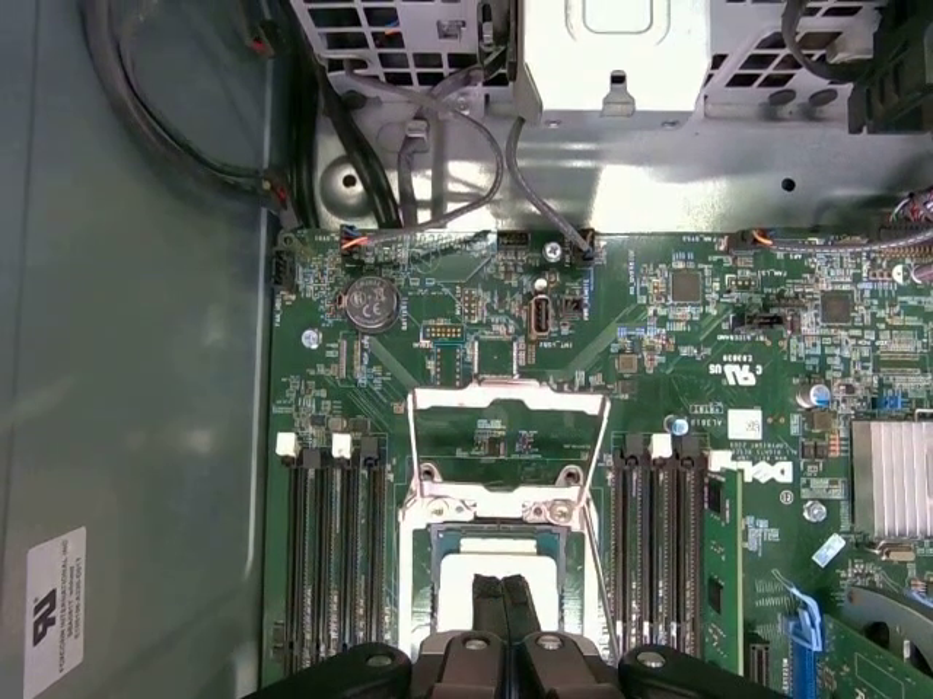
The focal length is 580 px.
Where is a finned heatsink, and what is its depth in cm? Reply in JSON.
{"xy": [892, 472], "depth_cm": 20.8}
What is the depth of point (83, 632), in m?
0.13
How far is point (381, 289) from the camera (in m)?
0.22
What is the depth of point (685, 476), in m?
0.21
